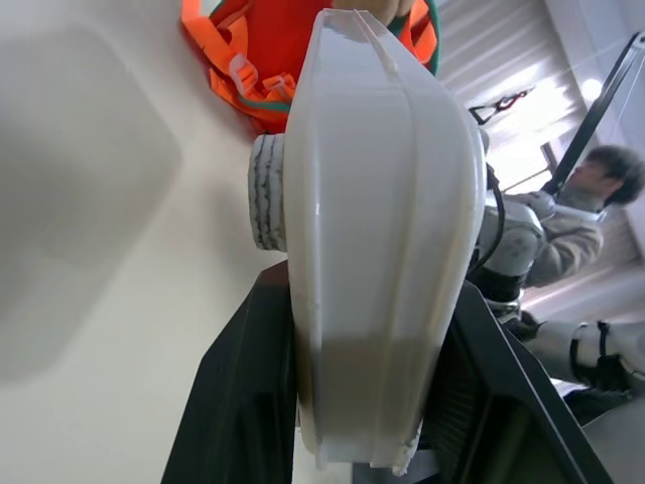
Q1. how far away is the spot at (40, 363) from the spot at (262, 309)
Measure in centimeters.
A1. 12.1

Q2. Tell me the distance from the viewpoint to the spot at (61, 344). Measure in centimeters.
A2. 15.1

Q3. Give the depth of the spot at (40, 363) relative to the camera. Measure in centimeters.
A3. 14.2

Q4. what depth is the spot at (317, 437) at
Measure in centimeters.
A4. 7.7

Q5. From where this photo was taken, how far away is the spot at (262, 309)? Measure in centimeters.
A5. 6.8

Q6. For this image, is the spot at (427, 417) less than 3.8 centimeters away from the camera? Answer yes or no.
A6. No.

